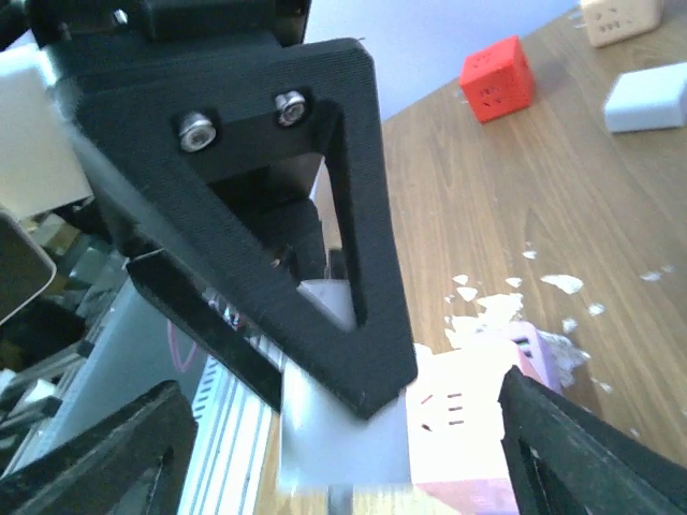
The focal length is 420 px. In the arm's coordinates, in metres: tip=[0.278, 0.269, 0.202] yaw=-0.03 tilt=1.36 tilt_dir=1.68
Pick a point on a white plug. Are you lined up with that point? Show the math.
White plug: pixel (647, 99)
Spot straight below the gripper: (347, 403)
Error right in the image ≈ 0.180 m
Error up in the image ≈ 0.275 m
Image right, in the arm's axes = (cos(yaw), sin(yaw)) = (cos(-0.03), sin(-0.03)) = (1.000, -0.030)
Image up, in the arm's axes = (-sin(yaw), cos(yaw)) = (0.030, 1.000)
Move = error right × image right + error up × image up = 0.180 × (1.000, -0.030) + 0.275 × (0.030, 1.000) = (0.188, 0.270) m
Target = tip + move = (0.278, 0.269) + (0.188, 0.270) = (0.466, 0.539) m
Distance to move = √(0.188² + 0.270²) = 0.329 m
Lined up (within 0.02 m)? 0.329 ≥ 0.02, so no
